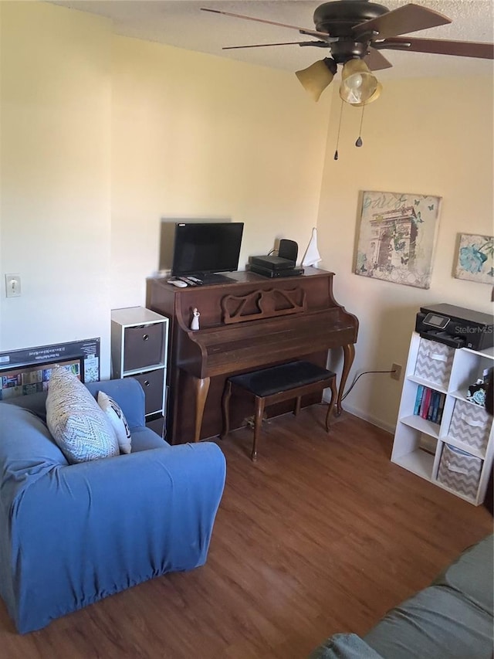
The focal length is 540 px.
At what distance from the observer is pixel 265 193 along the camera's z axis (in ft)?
12.4

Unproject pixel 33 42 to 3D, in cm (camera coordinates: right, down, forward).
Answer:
(-92, -124, 233)

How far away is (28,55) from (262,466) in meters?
2.48

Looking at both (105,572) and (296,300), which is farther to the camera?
(296,300)

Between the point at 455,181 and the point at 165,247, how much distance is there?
6.00 ft

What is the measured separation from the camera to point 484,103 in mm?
3125

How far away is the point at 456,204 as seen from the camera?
332 centimetres

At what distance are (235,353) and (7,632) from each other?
171 cm

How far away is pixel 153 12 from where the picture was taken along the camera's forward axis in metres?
2.32

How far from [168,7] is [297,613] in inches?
101

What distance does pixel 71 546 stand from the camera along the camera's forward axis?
1.98 m

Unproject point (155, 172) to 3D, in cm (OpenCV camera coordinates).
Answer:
(-54, -92, 318)

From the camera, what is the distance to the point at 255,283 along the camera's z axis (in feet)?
11.4

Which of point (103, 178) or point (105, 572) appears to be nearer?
point (105, 572)

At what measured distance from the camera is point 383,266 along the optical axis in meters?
3.75

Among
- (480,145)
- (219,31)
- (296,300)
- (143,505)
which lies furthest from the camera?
(296,300)

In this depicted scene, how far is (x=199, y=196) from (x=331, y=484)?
6.40 feet

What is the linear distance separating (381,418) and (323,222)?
1528mm

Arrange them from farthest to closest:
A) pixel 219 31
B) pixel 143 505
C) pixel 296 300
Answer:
1. pixel 296 300
2. pixel 219 31
3. pixel 143 505

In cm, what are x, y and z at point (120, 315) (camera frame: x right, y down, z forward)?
(-73, -8, 311)

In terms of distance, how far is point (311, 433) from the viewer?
379cm

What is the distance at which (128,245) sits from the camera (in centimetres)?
318

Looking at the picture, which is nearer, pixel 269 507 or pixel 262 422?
pixel 269 507
